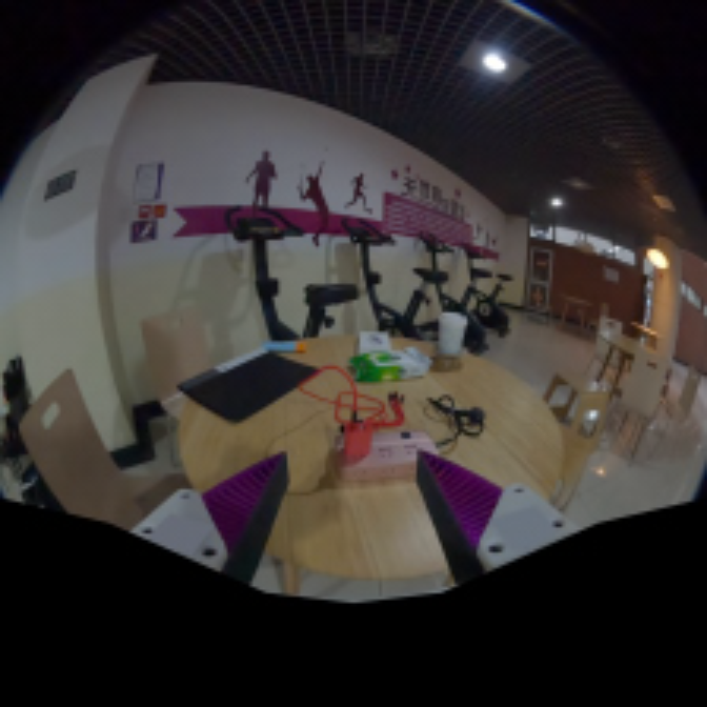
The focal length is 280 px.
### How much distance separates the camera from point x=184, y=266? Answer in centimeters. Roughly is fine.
161 cm

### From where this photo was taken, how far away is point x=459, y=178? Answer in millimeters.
3782 mm

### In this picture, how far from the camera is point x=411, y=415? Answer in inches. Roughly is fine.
22 in

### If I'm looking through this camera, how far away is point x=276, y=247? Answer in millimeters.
2096 mm

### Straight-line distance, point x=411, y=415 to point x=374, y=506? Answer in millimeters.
257 mm

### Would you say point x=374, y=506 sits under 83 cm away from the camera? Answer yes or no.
yes

